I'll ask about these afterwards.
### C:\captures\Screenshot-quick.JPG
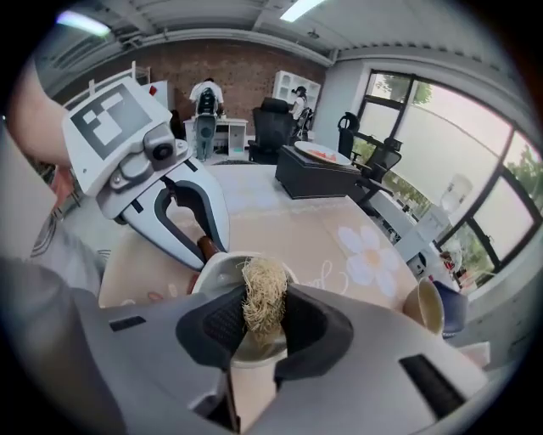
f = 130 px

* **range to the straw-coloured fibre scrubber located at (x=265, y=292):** 9 cm
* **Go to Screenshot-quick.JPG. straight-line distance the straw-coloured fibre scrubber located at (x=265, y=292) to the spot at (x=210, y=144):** 263 cm
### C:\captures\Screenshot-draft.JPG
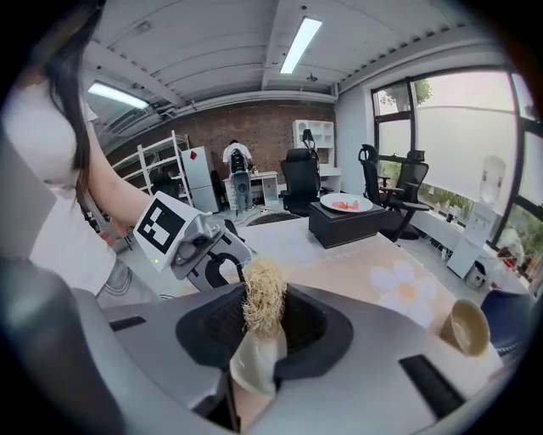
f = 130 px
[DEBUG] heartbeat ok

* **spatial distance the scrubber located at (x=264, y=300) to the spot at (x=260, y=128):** 337 cm
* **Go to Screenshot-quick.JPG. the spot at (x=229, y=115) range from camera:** 222 cm
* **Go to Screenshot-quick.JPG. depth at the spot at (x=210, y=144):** 203 cm
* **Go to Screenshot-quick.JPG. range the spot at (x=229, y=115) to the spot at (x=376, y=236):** 319 cm
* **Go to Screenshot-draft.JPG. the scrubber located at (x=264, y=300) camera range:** 8 cm
